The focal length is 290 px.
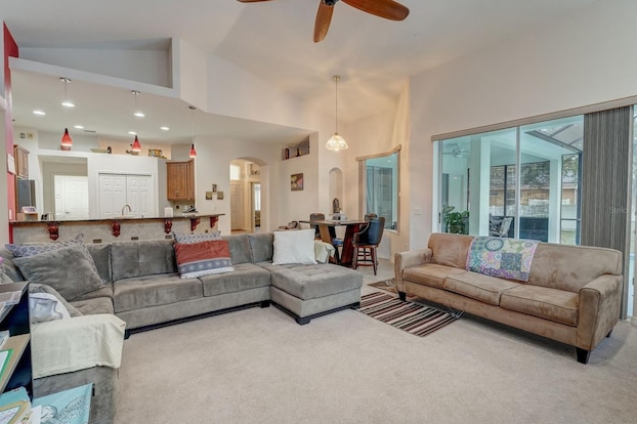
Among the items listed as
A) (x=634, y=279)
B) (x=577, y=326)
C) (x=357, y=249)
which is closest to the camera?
(x=577, y=326)

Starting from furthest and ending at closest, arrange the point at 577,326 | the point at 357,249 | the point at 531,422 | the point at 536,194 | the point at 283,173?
the point at 283,173 > the point at 357,249 > the point at 536,194 > the point at 577,326 > the point at 531,422

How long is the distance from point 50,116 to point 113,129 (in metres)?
1.10

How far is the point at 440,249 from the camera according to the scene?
12.6 feet

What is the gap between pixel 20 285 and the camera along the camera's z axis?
55.2 inches

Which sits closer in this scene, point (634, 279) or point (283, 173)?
point (634, 279)

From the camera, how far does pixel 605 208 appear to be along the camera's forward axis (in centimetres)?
316

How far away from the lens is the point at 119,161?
7.15 metres

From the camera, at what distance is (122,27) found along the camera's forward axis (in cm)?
418

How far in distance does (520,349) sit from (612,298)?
34.0 inches

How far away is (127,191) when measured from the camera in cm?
734

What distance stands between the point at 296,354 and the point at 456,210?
143 inches

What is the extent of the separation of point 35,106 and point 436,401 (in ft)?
22.9

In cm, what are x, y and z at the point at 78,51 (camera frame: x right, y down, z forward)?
(-374, -250, 456)

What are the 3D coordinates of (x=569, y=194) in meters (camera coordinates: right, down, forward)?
(3.06, -0.22, 3.58)

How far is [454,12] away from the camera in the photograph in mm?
3502

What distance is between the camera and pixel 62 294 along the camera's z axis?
7.98 feet

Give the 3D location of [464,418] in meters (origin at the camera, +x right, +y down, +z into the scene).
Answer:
(0.86, 1.22, 1.74)

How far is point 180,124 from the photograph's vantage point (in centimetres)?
601

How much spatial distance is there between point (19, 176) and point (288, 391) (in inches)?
253

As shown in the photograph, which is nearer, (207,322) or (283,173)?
(207,322)

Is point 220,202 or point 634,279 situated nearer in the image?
point 634,279

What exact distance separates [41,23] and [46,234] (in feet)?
9.25
